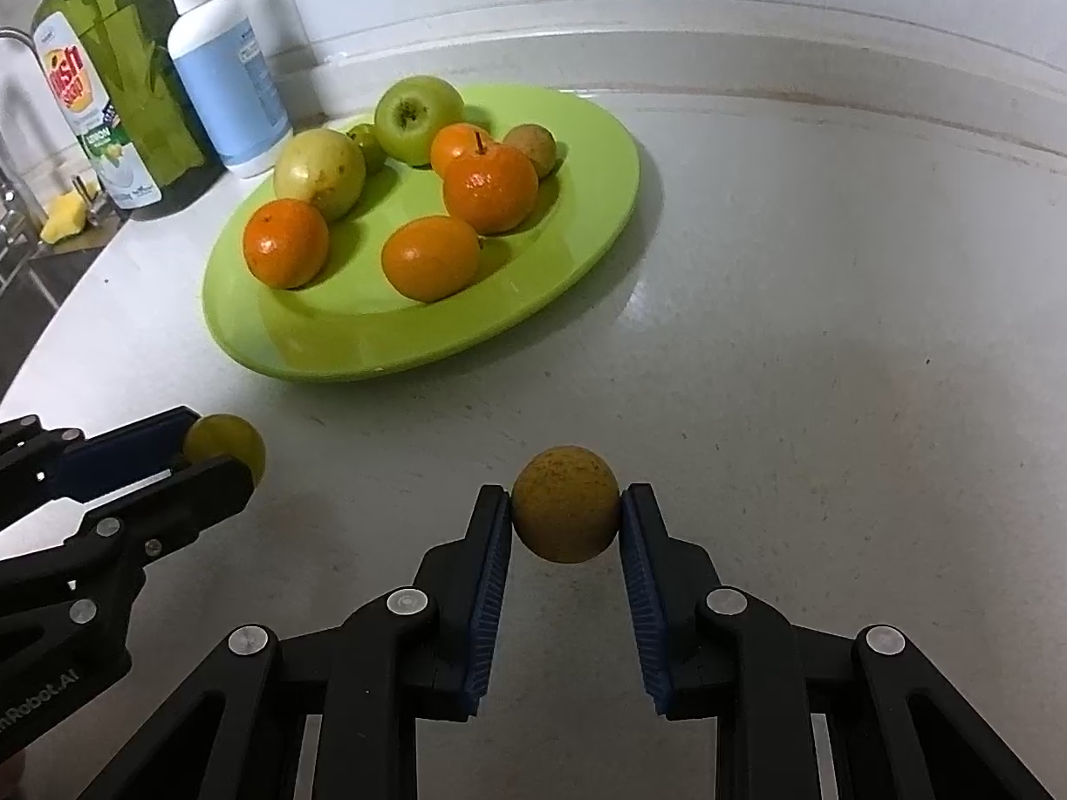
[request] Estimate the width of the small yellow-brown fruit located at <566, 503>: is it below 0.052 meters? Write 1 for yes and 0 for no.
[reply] 1
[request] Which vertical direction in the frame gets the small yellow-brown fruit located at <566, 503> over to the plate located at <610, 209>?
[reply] up
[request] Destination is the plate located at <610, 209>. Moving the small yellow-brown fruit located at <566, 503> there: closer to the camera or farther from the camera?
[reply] farther
